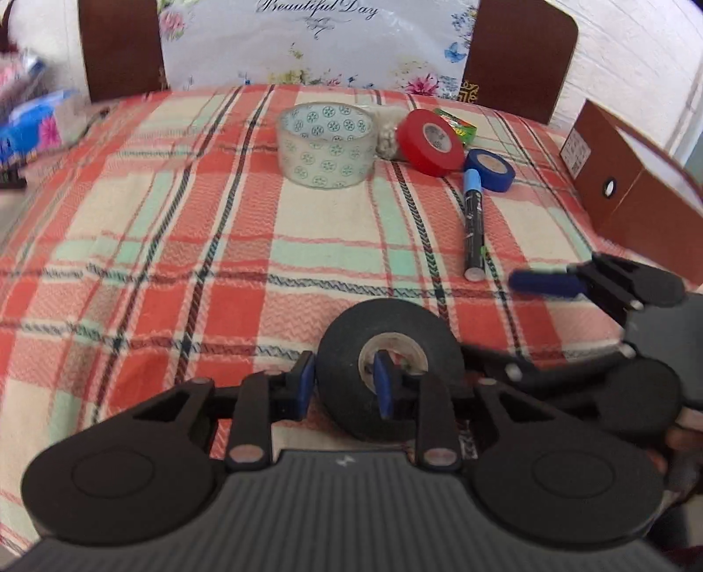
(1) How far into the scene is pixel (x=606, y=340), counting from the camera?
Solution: 8 inches
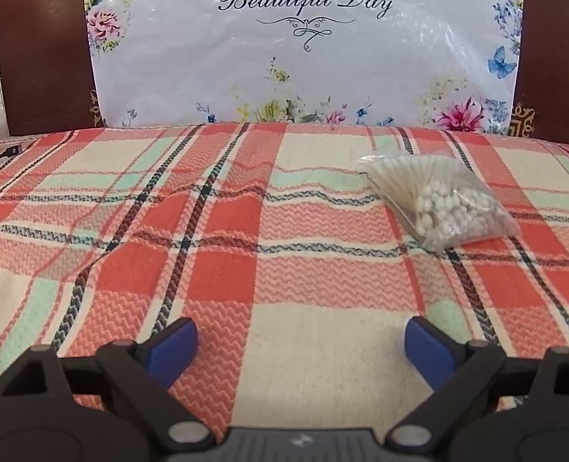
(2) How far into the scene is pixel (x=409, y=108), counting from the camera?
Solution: 14 inches
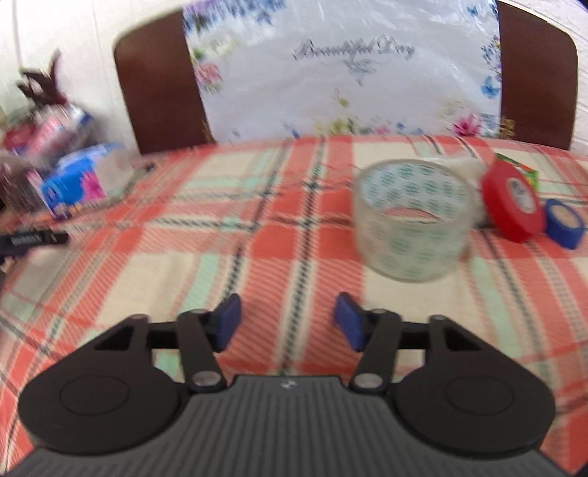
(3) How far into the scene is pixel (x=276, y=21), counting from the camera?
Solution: 11 inches
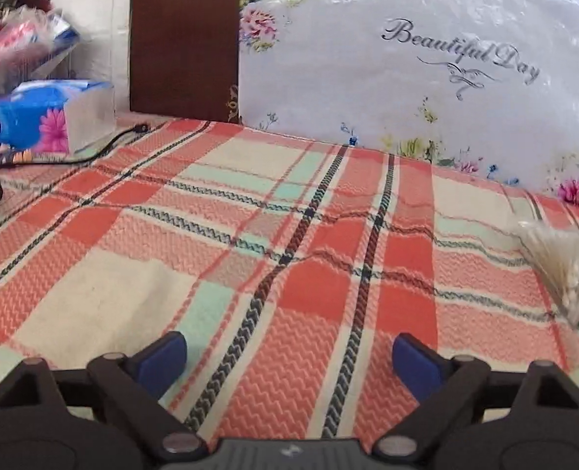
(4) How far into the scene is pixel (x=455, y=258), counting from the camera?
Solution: 8 inches
